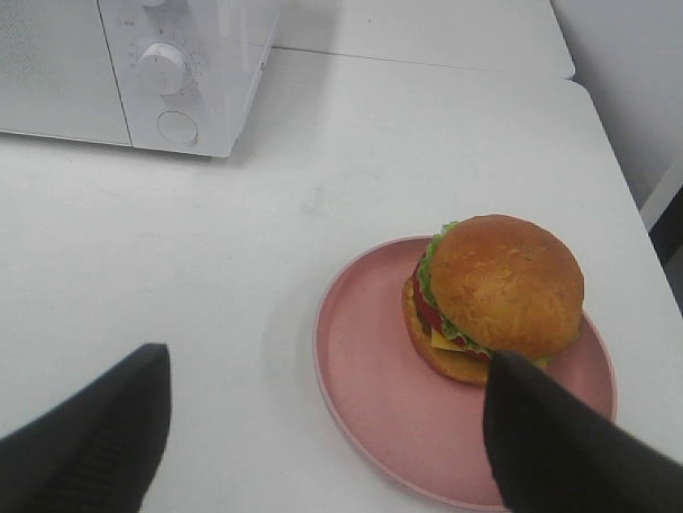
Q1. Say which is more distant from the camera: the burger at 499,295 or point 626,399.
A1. Point 626,399

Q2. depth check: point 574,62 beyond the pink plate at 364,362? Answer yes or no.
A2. Yes

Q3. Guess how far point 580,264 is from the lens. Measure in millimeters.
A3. 478 millimeters

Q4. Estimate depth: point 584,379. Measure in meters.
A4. 0.396 meters

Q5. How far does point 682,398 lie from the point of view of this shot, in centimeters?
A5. 39.9 centimeters

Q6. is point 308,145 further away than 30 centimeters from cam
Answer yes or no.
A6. Yes

